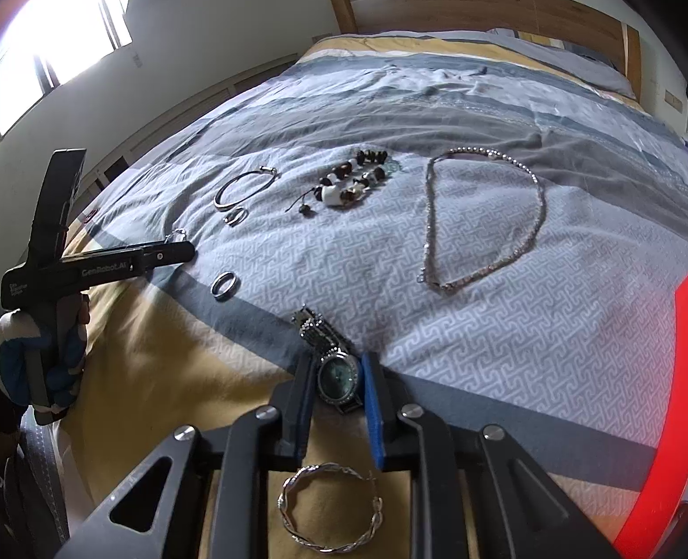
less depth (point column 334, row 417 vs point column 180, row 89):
Point column 334, row 417
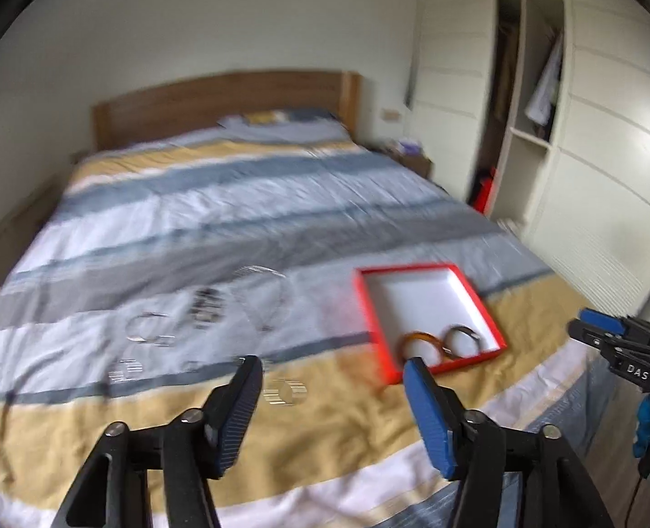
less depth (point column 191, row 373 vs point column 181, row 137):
Point column 191, row 373
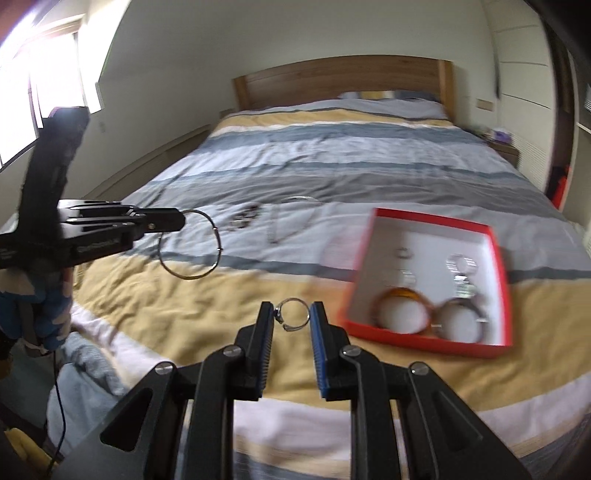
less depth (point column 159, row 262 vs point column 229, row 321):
Point column 229, row 321
